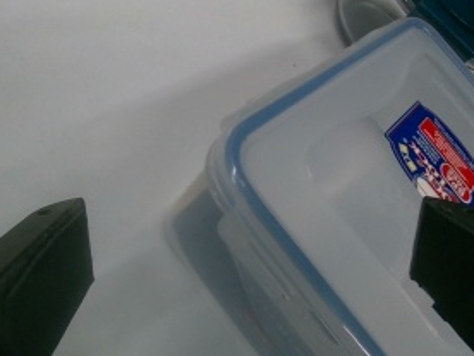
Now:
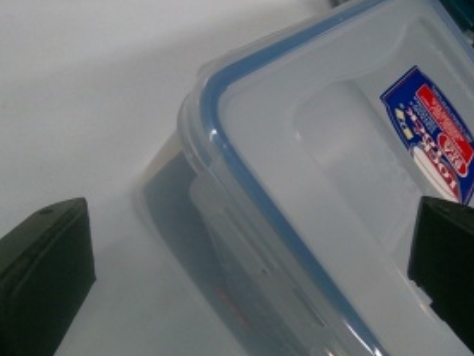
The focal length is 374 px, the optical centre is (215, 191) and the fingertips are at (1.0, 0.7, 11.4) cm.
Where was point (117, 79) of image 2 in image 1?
[147, 121]
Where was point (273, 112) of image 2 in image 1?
[289, 154]
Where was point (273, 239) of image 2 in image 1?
[292, 267]
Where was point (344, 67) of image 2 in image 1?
[351, 109]
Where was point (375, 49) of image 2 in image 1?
[380, 88]
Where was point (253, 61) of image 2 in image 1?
[270, 110]
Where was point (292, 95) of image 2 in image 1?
[305, 137]
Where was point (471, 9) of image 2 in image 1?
[472, 38]
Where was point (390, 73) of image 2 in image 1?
[394, 110]
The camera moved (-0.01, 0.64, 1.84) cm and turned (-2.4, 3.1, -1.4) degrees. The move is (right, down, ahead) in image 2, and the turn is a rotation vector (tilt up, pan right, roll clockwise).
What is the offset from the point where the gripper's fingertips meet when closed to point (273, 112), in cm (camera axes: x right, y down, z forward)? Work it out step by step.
In image 1: (289, 154)
Lens distortion: small
With the camera's turn undone = (289, 154) rotated by (2.4, -3.1, 1.4) degrees = (270, 140)
Shift in y = 140 - 112 = 28 px
Pixels from centre = 140 - 191 = -51 px
Depth = (focal length * move down - pixels from centre * move ahead) / shift = (374 * 0.64 - (-51) * 1.84) / 28 = (239.36 - (-93.84)) / 28 = 333.2 / 28 = 11.9 cm
Right of the camera = (x - centre x) * depth / focal length = (273 - 215) * 11.9 / 374 = 1.8 cm
Down from the camera = (y - centre y) * depth / focal length = (112 - 191) * 11.9 / 374 = -2.5 cm
From the fingertips = (right, down, depth) - fingertips = (1.8, -2.5, 11.9) - (1.0, 0.7, 11.4) = (0.8, -3.2, 0.5) cm
Would closing now pinch that exact spot? no
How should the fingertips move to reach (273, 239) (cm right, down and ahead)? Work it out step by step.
In image 1: (292, 267)
Lens distortion: small
With the camera's turn undone = (292, 267) rotated by (2.4, -3.1, 1.4) degrees = (269, 252)
Shift in y = 252 - 239 = 13 px
Pixels from centre = 252 - 191 = 61 px
Depth = (focal length * move down - pixels from centre * move ahead) / shift = (374 * 0.64 - 61 * 1.84) / 13 = (239.36 - 112.24) / 13 = 127.12 / 13 = 9.8 cm
Right of the camera = (x - centre x) * depth / focal length = (273 - 215) * 9.8 / 374 = 1.5 cm
Down from the camera = (y - centre y) * depth / focal length = (239 - 191) * 9.8 / 374 = 1.3 cm
From the fingertips = (right, down, depth) - fingertips = (1.5, 1.3, 9.8) - (1.0, 0.7, 11.4) = (0.5, 0.6, -1.6) cm
Would closing now pinch that exact spot? yes
